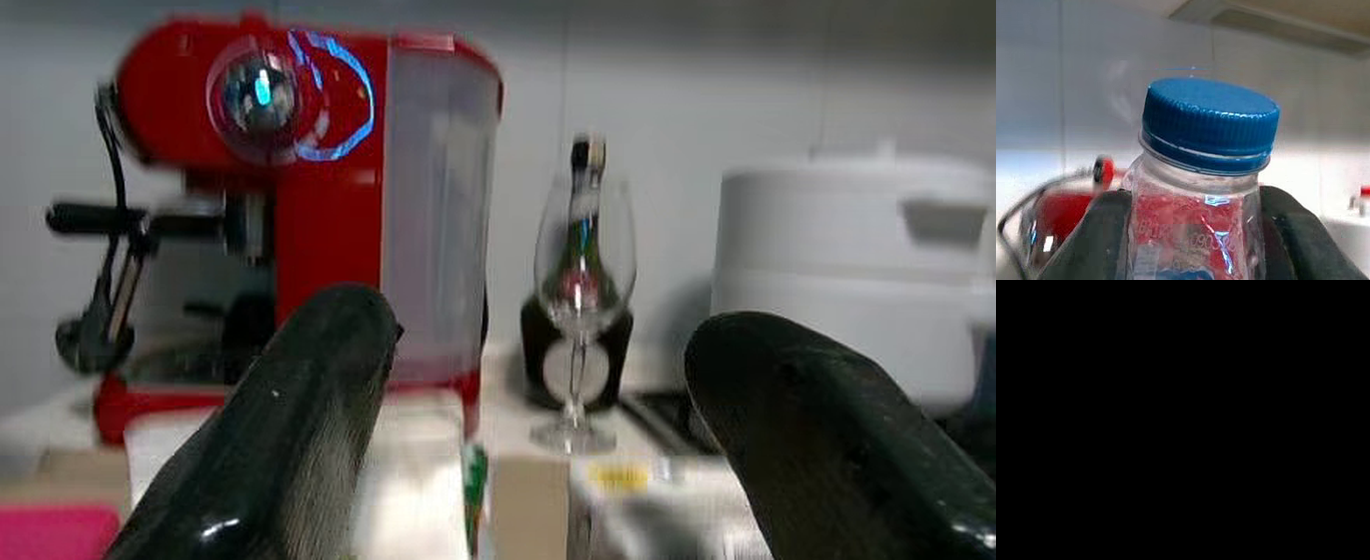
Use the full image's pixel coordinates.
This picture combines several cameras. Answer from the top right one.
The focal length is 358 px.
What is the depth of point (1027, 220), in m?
0.391
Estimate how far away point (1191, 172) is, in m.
0.073
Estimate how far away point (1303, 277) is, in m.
0.063
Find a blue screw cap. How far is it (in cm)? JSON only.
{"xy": [1209, 125], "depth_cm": 6.6}
